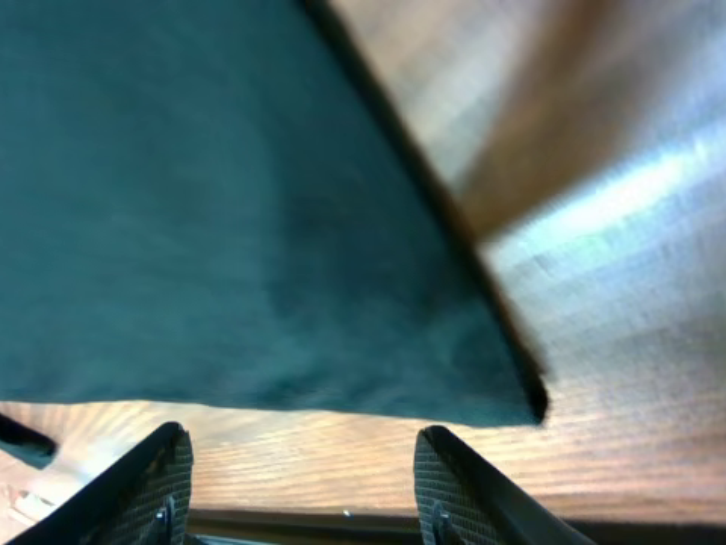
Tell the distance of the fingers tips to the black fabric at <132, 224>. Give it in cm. 6.5 cm
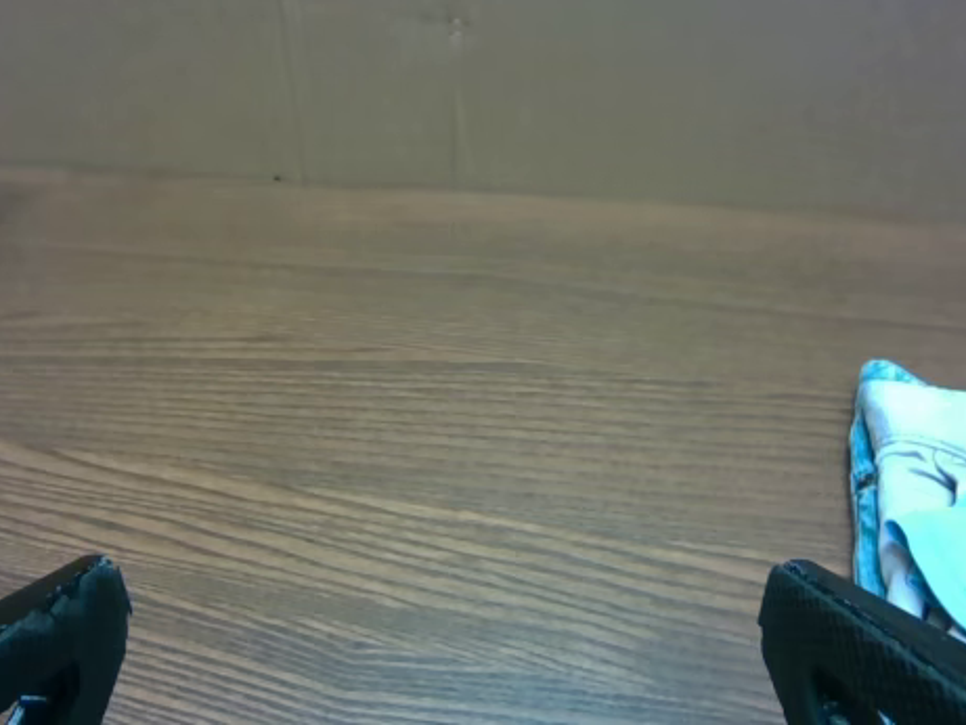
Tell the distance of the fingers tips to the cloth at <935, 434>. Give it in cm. 30.1 cm
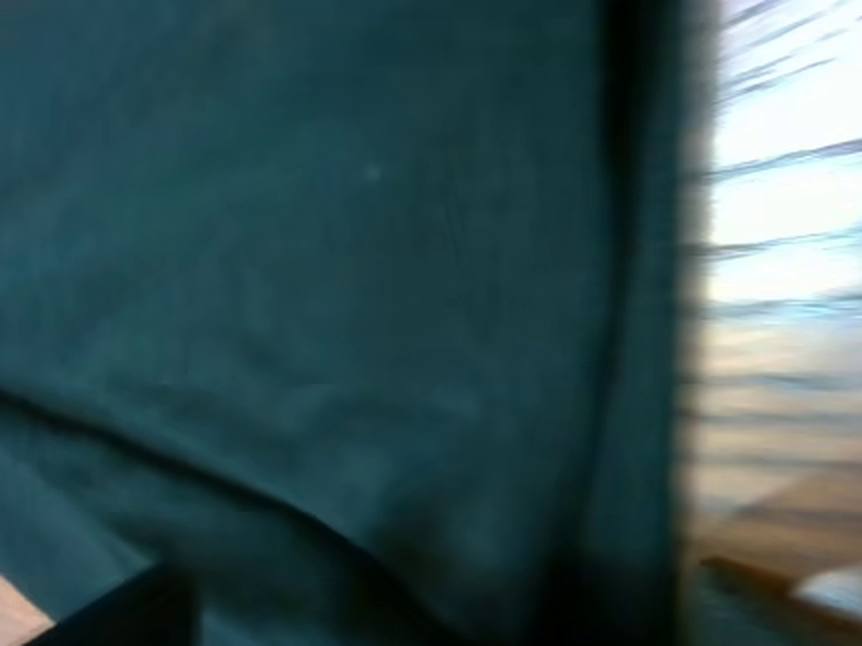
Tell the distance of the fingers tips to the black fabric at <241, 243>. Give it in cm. 8.6 cm
